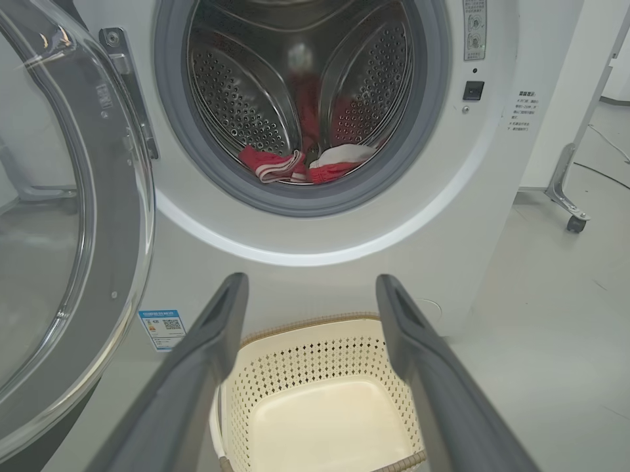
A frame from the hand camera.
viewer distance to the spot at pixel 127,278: 10.1 inches
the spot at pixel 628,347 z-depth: 23.4 inches
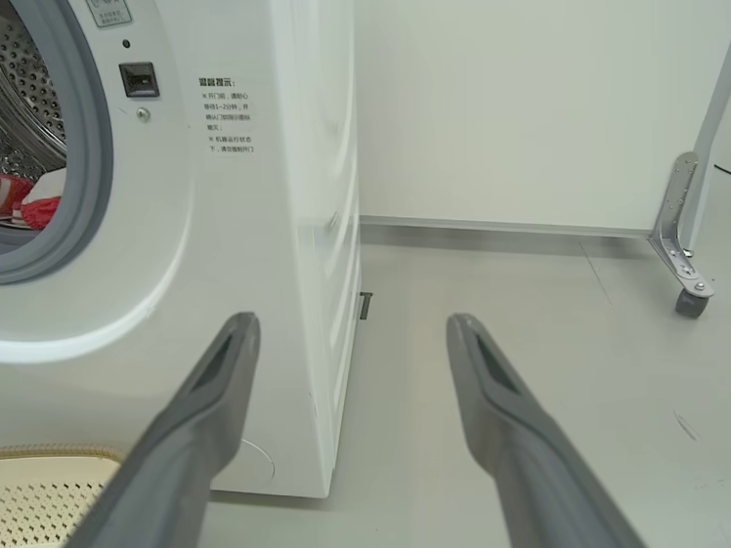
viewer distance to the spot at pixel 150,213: 12.9 inches
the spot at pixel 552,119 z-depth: 31.1 inches
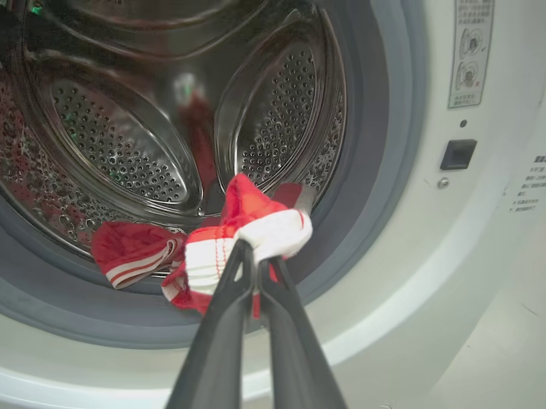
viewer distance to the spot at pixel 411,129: 6.4 inches
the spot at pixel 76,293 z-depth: 8.1 inches
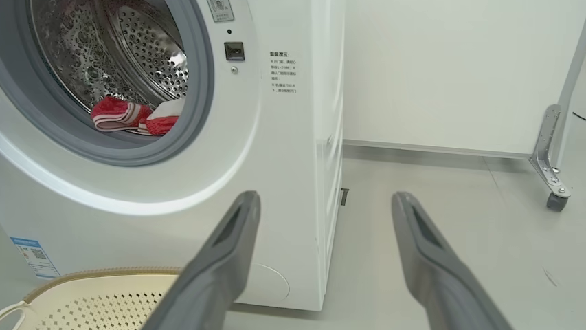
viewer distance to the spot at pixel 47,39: 20.6 inches
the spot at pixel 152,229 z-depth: 20.1 inches
